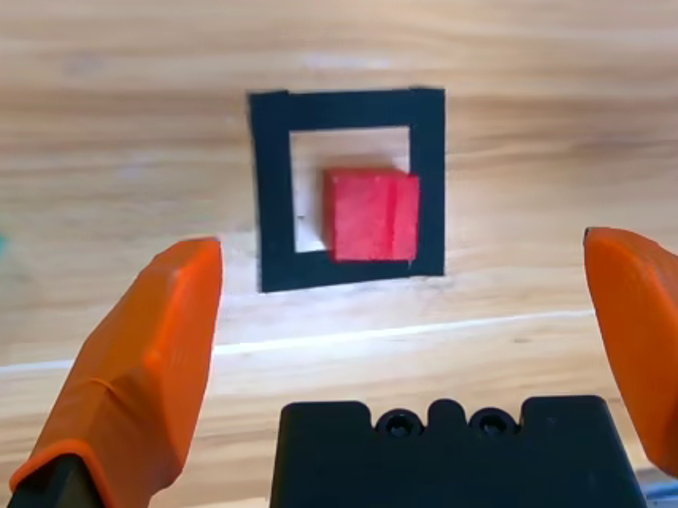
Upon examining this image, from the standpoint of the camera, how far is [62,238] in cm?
31.0

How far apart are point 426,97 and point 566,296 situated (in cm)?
14.4

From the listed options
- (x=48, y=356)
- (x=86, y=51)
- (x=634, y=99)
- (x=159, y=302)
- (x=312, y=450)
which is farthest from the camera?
(x=634, y=99)

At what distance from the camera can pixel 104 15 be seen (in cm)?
29.1

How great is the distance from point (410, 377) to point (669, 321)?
0.870 ft

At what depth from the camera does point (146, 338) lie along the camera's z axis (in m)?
0.106

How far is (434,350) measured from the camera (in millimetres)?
356

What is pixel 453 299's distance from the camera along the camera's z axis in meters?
0.351

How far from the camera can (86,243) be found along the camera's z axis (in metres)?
0.312

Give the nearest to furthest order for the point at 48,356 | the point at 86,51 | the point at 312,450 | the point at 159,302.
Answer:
the point at 312,450 → the point at 159,302 → the point at 86,51 → the point at 48,356

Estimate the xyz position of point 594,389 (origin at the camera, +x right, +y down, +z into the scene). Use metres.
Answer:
(0.157, 0.083, 0.380)

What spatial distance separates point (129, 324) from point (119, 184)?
0.708 feet

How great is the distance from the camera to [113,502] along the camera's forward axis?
9.1cm

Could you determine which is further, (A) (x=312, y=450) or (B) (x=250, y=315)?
(B) (x=250, y=315)

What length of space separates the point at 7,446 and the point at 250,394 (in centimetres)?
12.4

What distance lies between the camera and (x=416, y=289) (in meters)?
0.346

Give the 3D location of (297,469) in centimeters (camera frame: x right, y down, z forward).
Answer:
(-0.5, 2.5, 7.4)

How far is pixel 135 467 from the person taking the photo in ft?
0.331

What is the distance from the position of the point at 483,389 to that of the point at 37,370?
0.792 ft

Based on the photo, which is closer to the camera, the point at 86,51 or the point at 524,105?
the point at 86,51

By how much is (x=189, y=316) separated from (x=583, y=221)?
29.0cm

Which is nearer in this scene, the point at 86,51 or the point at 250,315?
the point at 86,51

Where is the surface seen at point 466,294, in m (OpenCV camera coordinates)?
(0.072, 0.023, 0.352)
